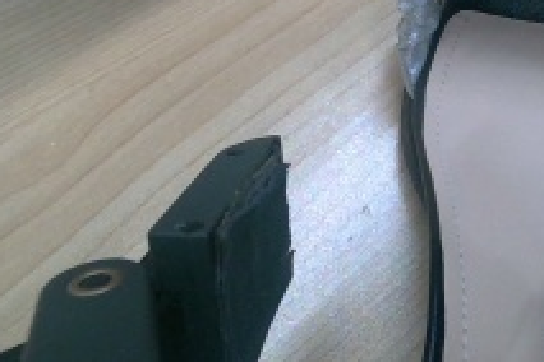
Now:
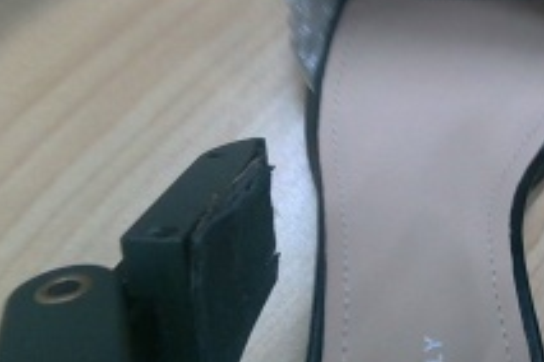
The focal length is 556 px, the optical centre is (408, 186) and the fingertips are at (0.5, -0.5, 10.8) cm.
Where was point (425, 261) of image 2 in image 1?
[537, 256]
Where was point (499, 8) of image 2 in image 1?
out of view
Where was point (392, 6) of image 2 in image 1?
[491, 25]
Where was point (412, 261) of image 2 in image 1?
[525, 255]
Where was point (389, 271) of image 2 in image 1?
[503, 262]
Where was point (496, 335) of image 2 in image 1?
out of view
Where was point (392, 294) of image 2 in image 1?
[507, 283]
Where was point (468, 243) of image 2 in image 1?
out of view
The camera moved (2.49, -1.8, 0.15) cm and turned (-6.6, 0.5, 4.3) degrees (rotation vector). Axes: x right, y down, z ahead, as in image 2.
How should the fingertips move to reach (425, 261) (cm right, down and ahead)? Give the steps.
Same point in image 1: (537, 256)
Lens distortion: small
Corrected for the turn = (537, 256) rotated by (6.6, -0.5, -4.3) degrees = (533, 182)
Shift in x = 533 − 425 = 108 px
Pixels from centre = 533 − 408 = 125 px
Depth = (focal length × move right − pixels from centre × move ahead) ÷ shift = (556 × 2.49 − 125 × 0.15) ÷ 108 = (1384.44 − 18.75) ÷ 108 = 1365.69 ÷ 108 = 12.6 cm
Right of the camera = (x − centre x) × depth ÷ focal length = (425 − 408) × 12.6 ÷ 556 = 0.4 cm
Down from the camera = (y − centre y) × depth ÷ focal length = (261 − 186) × 12.6 ÷ 556 = 1.7 cm
From the fingertips = (right, down, depth) − fingertips = (0.4, 1.7, 12.6) − (0.5, -0.5, 10.8) = (-0.1, 2.2, 1.8) cm
Between the fingers? no
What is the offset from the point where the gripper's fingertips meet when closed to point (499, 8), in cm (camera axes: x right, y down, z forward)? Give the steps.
Same point in image 1: out of view, so can't triangulate
Estimated depth ≈ 17.4 cm
Right of the camera = (x − centre x) × depth ÷ focal length = (499 − 408) × 17.4 ÷ 556 = 2.8 cm
Down from the camera = (y − centre y) × depth ÷ focal length = (8 − 186) × 17.4 ÷ 556 = -5.6 cm
From the fingertips = (right, down, depth) − fingertips = (2.8, -5.6, 17.4) − (0.5, -0.5, 10.8) = (2.3, -5.1, 6.6) cm
Between the fingers? no
